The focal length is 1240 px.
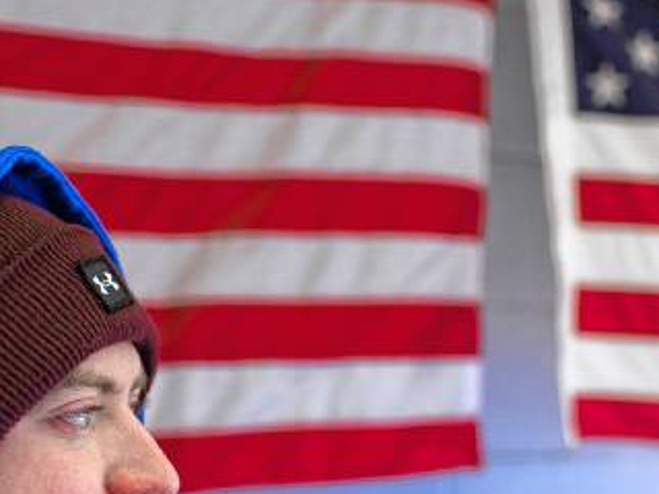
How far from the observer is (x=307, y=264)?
230 cm

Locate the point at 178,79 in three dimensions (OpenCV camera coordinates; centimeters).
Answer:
(-27, -30, 225)

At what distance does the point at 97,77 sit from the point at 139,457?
1260 millimetres

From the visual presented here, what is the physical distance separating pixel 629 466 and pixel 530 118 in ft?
3.01

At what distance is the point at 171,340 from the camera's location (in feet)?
7.24

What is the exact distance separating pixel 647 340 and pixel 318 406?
0.68m

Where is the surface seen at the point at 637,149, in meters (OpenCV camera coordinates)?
(0.62, -0.20, 2.48)

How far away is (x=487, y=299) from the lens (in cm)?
291

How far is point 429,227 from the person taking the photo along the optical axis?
7.86ft

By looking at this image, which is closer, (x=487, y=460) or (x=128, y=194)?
(x=128, y=194)

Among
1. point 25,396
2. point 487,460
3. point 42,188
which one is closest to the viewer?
point 25,396

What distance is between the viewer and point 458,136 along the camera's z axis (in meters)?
2.43

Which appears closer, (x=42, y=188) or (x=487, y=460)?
(x=42, y=188)

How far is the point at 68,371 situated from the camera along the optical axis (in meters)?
1.02

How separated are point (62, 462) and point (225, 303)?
4.04ft

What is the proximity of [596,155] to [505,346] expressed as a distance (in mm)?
626

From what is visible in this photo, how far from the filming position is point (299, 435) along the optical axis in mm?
2278

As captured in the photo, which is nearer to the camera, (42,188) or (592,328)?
(42,188)

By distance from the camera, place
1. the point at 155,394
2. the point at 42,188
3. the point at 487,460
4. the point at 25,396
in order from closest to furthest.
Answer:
the point at 25,396, the point at 42,188, the point at 155,394, the point at 487,460

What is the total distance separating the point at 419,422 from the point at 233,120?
2.18 feet

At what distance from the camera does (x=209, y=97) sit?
227cm

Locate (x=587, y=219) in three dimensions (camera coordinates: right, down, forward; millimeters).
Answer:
(515, -56, 2453)

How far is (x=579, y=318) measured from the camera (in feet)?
7.98
